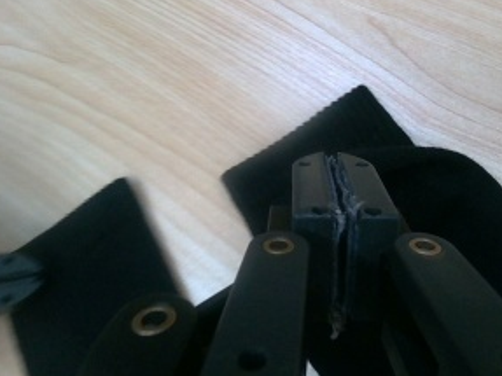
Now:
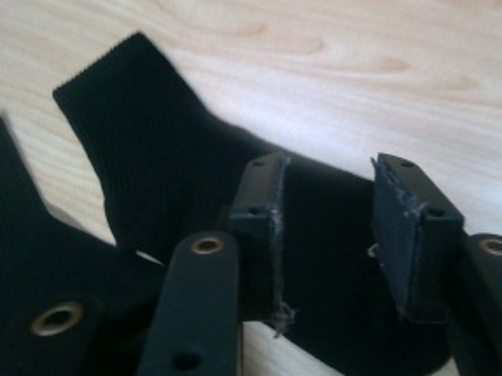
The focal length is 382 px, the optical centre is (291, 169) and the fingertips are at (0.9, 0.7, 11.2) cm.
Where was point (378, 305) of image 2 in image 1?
out of view
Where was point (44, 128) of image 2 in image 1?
[194, 216]
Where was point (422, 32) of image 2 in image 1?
out of view
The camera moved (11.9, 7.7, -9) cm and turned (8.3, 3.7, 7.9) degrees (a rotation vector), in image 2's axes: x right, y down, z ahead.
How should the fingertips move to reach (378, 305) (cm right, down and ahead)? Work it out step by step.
Same point in image 1: out of view, so can't triangulate
Depth ≈ 16.2 cm
Right of the camera = (x - centre x) · depth / focal length = (378 - 291) · 16.2 / 382 = 3.7 cm
Down from the camera = (y - centre y) · depth / focal length = (305 - 169) · 16.2 / 382 = 5.8 cm
Offset = (right, down, depth) - fingertips = (3.7, 5.8, 16.2) - (0.9, 0.7, 11.2) = (2.8, 5.1, 5.0) cm
Between the fingers? no
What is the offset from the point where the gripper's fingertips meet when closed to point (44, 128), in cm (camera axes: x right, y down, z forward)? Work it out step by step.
Same point in image 1: (194, 216)
Lens distortion: small
Corrected for the turn = (194, 216) rotated by (-8.3, -3.7, -7.9) degrees = (175, 290)
Parallax in y = 290 - 128 = 162 px
Pixels from centre = 290 - 169 = 121 px
Depth = (focal length · move down - pixels from centre · move ahead) / parallax = (382 · 7.7 - 121 · (-9)) / 162 = (2941.4 - (-1089)) / 162 = 4030.4 / 162 = 24.9 cm
Right of the camera ≈ -16.3 cm
Down from the camera ≈ -2.7 cm
Offset = (right, down, depth) - fingertips = (-16.3, -2.7, 24.9) - (0.9, 0.7, 11.2) = (-17.2, -3.4, 13.7) cm
Between the fingers? no
